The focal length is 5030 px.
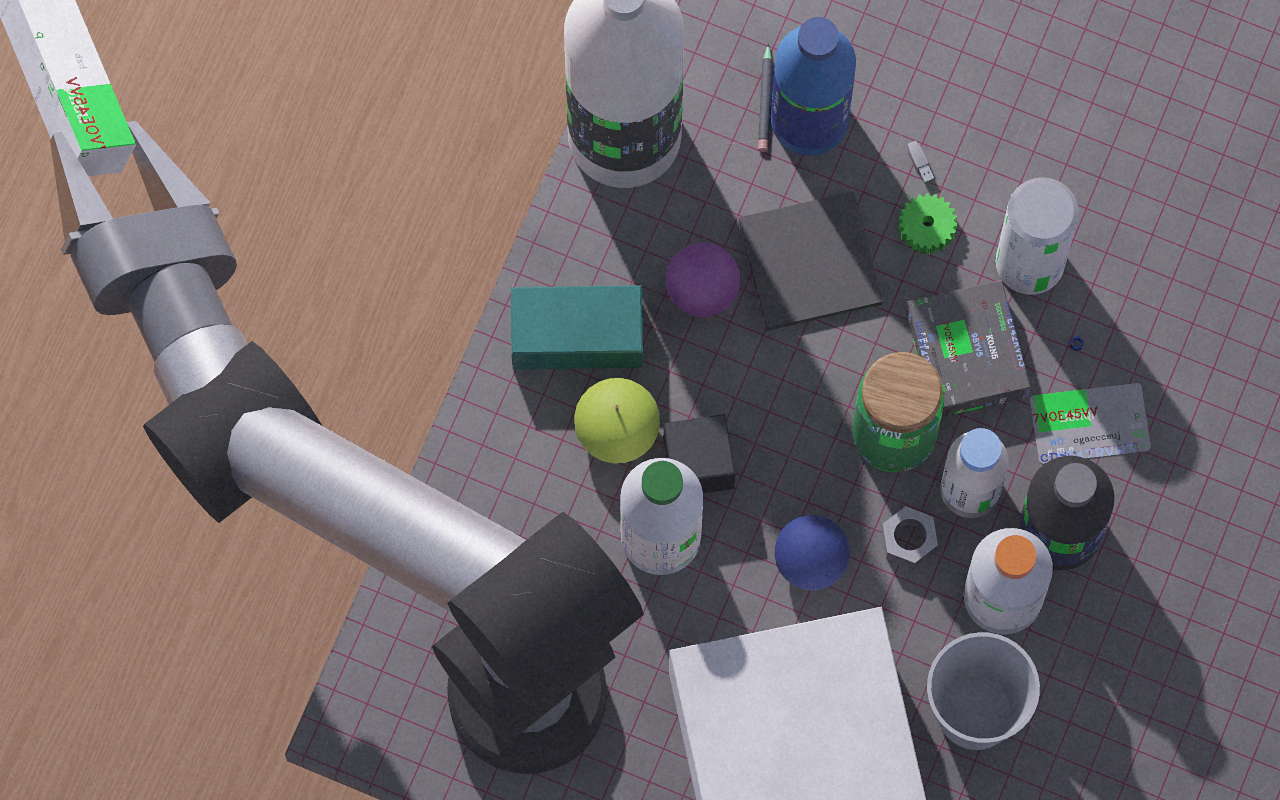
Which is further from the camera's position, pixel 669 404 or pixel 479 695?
pixel 669 404

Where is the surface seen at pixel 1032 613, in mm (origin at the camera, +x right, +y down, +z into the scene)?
(292, 159, 3741)

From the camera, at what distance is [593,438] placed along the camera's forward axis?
3.771 meters

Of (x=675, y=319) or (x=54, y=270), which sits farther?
(x=54, y=270)

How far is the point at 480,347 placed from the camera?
151.23 inches

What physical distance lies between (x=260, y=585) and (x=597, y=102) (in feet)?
3.747

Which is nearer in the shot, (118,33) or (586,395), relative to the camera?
(586,395)

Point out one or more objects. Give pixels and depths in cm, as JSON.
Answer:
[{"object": "bottle", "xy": [661, 516], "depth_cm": 366.7}, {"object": "block", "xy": [702, 450], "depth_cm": 377.0}]

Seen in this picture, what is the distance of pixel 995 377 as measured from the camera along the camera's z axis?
12.487 feet

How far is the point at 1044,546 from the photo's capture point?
3.707m

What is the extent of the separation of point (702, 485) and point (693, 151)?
0.903ft

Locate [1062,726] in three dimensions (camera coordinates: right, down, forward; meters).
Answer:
(0.316, 0.244, 3.762)

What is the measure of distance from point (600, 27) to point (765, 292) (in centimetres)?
31.7

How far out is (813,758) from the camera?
3.675 meters

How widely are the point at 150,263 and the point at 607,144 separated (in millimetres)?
379

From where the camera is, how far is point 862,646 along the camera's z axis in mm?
3698

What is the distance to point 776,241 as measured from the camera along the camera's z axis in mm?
3856

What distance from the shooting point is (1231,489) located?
3.812 meters
